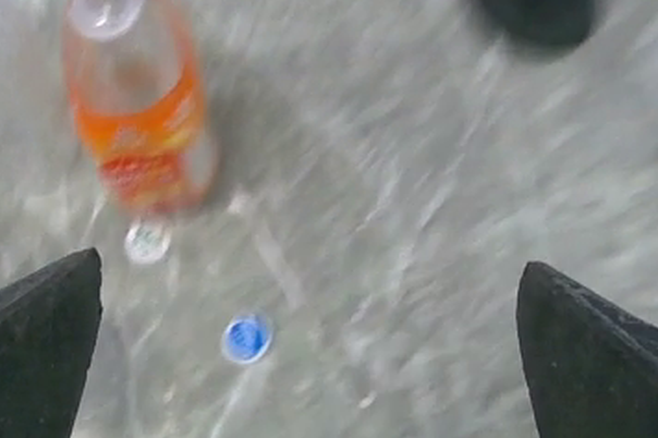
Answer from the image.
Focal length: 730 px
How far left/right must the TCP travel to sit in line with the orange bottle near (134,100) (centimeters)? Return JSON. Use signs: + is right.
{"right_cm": -10}
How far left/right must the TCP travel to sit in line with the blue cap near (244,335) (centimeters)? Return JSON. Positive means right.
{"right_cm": -6}
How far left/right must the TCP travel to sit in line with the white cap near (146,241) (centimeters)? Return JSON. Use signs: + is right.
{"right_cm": -13}
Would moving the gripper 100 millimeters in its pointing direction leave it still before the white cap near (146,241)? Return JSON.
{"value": true}
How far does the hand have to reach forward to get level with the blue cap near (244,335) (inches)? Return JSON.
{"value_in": 6}
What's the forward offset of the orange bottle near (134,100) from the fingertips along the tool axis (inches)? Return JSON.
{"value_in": 7}
